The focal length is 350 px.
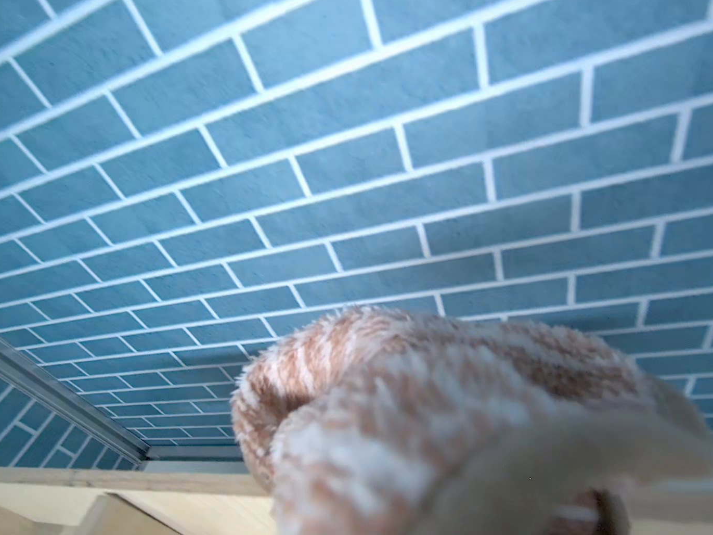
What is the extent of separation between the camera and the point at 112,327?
0.497 metres

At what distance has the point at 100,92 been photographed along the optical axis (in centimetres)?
29.2

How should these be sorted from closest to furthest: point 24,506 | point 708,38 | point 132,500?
point 708,38 < point 132,500 < point 24,506

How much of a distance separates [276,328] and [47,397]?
1.619 ft

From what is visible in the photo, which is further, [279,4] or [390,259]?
[390,259]

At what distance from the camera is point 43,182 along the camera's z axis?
1.175 ft

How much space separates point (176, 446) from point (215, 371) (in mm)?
345

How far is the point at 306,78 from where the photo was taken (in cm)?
25.8

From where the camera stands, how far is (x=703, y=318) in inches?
12.44

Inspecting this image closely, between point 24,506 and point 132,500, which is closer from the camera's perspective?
point 132,500

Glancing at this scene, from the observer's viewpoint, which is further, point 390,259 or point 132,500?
point 390,259

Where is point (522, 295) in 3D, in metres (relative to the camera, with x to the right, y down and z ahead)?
(0.164, 0.027, 0.336)

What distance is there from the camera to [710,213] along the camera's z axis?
0.259 m

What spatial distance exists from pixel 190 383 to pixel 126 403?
19.3 cm

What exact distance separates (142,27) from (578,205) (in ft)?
1.127

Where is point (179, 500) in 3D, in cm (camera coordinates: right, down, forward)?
(-10.9, 13.5, 21.4)

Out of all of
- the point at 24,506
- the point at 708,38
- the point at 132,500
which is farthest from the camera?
the point at 24,506

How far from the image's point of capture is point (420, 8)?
0.222m

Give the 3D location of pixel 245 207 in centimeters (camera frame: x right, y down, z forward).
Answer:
(-10.2, -5.1, 33.3)

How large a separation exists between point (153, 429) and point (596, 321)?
30.69 inches

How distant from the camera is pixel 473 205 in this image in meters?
0.291

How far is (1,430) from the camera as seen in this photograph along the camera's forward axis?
0.560 m

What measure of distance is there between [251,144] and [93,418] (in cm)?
66.6
